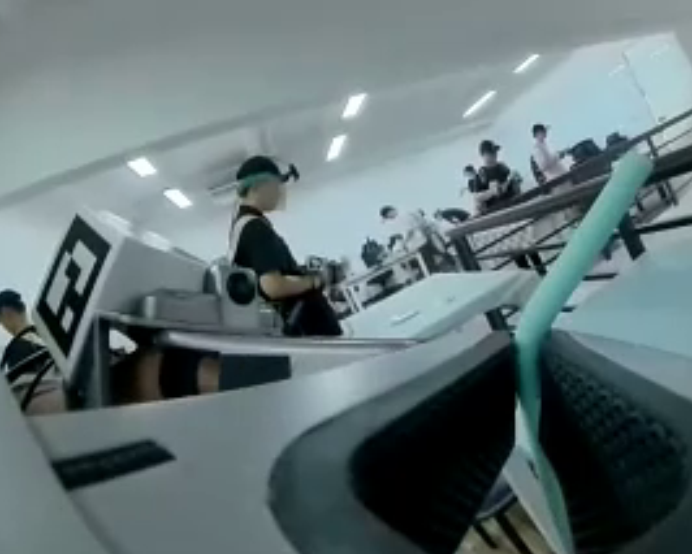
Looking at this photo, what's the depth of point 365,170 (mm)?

Roughly 6153mm.

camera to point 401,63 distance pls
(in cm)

About 273.3cm.

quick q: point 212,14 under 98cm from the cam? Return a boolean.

False

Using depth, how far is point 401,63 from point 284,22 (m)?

I get 0.917m.

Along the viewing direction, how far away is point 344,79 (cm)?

I'd say 265.1cm.

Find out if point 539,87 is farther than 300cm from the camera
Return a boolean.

True

